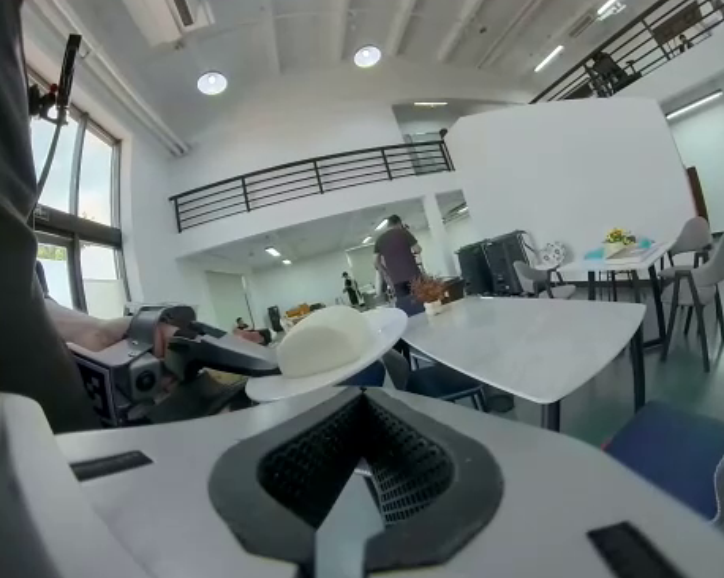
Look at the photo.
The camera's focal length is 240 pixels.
What's the distance from my viewpoint to the point at (x=185, y=250)?
399.0 cm.

Estimate the distance from the camera to the plate at (x=329, y=345).
19.2 cm.

distance the point at (x=389, y=141) and the plate at (x=329, y=345)
547.4 cm.

Find the depth of the point at (x=168, y=384).
17.7 cm.

Work out whether the table at (x=533, y=335) or the point at (x=163, y=237) is the more distant one.
The point at (x=163, y=237).

I'm trying to tell which is farther from the camera, the point at (x=275, y=373) or the point at (x=501, y=365).
The point at (x=501, y=365).

Work out how far the point at (x=389, y=141) is from the camera's viewpoint.
457.8 cm.

